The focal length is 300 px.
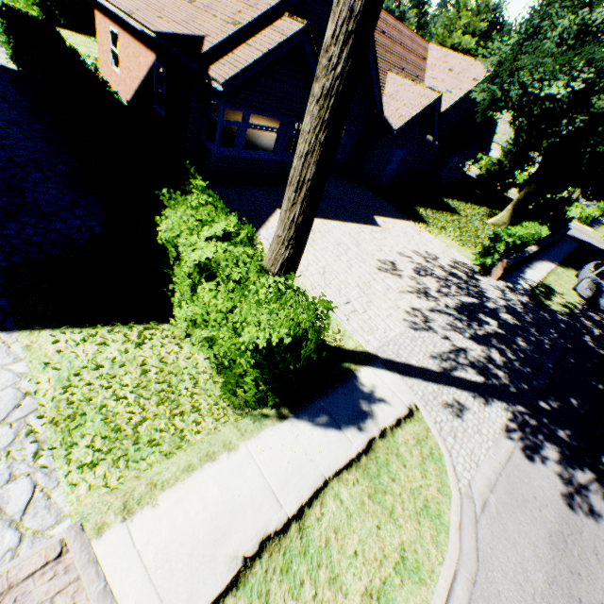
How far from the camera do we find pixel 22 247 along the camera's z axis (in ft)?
20.4

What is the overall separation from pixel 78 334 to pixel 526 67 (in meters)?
19.8

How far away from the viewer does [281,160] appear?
514 inches

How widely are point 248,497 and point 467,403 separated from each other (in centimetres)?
559

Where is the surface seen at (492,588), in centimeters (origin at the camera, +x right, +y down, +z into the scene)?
(285, 429, 453)

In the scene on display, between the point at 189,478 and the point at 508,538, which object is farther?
the point at 508,538

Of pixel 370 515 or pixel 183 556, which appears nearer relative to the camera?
pixel 183 556

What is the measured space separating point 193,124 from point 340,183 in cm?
833

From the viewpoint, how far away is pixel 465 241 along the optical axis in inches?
645

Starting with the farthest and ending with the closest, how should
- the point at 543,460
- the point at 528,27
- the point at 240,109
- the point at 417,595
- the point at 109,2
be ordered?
1. the point at 528,27
2. the point at 109,2
3. the point at 240,109
4. the point at 543,460
5. the point at 417,595

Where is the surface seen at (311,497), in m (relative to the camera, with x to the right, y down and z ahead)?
(0.15, 2.94, 4.53)

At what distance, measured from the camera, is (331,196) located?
1467 centimetres

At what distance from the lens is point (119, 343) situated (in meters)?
5.41

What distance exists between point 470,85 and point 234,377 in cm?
2445

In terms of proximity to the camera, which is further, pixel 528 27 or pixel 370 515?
pixel 528 27

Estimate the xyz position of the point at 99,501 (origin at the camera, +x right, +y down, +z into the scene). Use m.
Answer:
(-2.51, 2.47, 3.74)

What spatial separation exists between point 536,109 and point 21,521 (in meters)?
21.9

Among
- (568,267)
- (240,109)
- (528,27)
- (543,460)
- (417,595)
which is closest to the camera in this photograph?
(417,595)

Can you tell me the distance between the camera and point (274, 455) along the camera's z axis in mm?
4793

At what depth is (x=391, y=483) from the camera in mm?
5098

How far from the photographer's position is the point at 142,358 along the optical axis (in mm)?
5355

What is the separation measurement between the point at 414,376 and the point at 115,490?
6174 mm

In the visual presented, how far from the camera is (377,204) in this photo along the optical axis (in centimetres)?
1623
